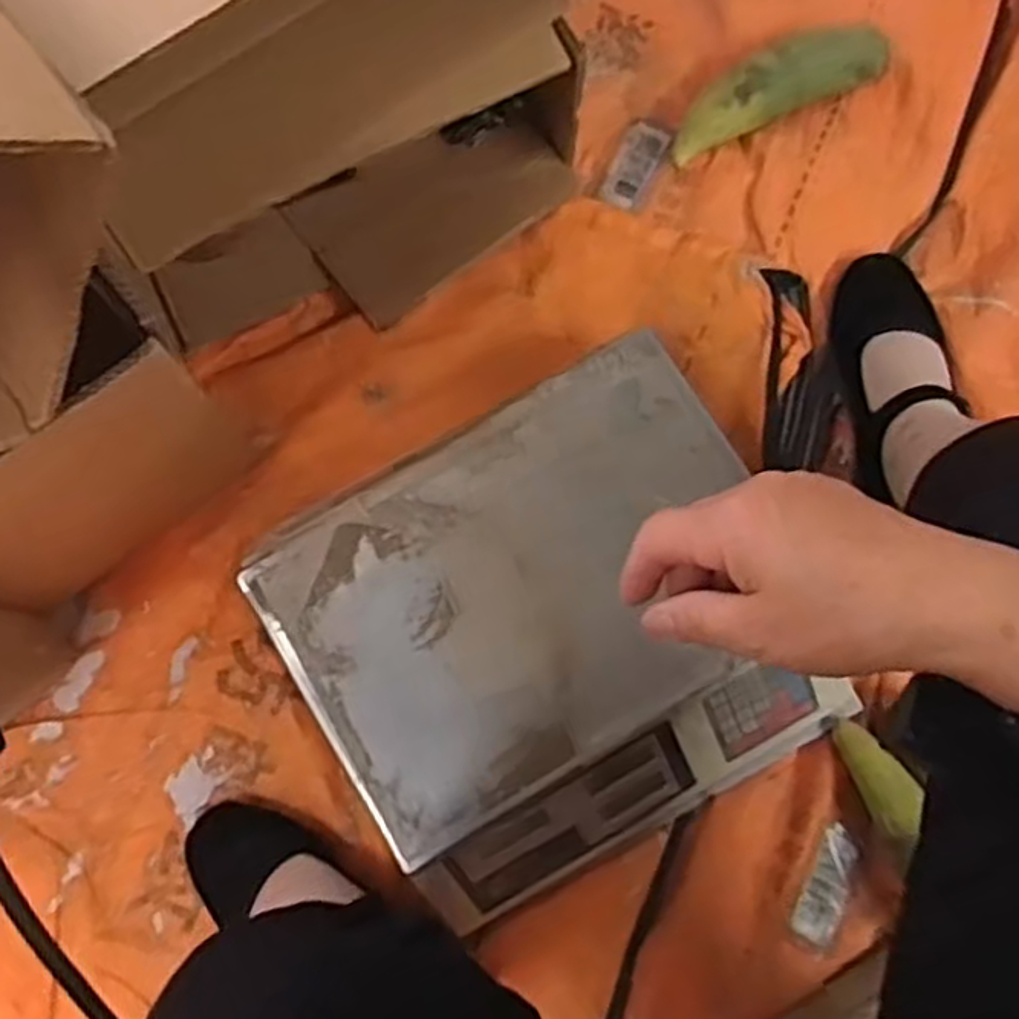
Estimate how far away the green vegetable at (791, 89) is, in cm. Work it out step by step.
Endpoints: (675, 134), (890, 39)
Real size: about 18.9 cm
Size in pixels = sqrt((890 - 675)^2 + (134 - 39)^2) = 235 px
Focal length: about 1020 px
Depth = focal length * real size / size in pixels = 1020 * 18.9 / 235 = 82.0 cm
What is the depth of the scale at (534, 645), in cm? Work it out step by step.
Endpoints: (312, 717), (748, 471)
Real size: about 35.2 cm
Size in pixels = sqrt((748 - 312)^2 + (717 - 471)^2) = 501 px
Depth = focal length * real size / size in pixels = 1020 * 35.2 / 501 = 71.7 cm
